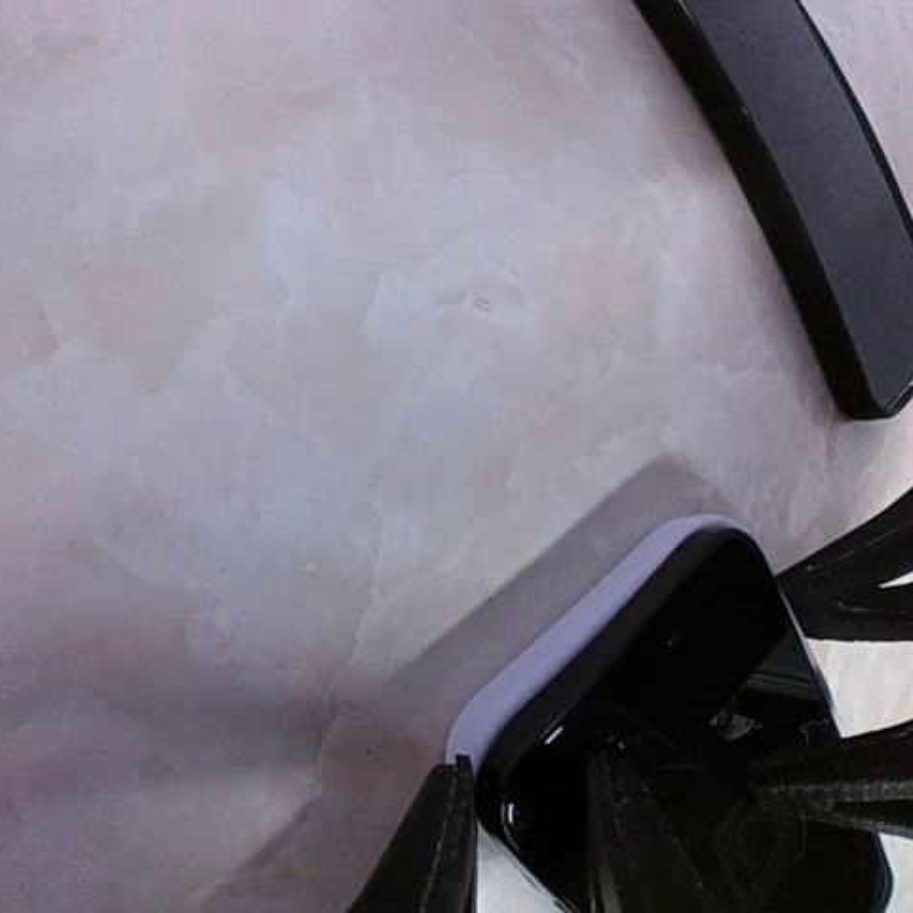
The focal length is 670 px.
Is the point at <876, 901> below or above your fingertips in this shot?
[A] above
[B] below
B

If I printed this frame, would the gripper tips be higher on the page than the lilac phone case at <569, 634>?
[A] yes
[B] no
B

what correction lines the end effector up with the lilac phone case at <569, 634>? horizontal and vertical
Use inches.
Right by 0.3 inches / up by 0.4 inches.

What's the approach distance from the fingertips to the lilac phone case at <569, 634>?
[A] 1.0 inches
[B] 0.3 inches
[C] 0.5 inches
A

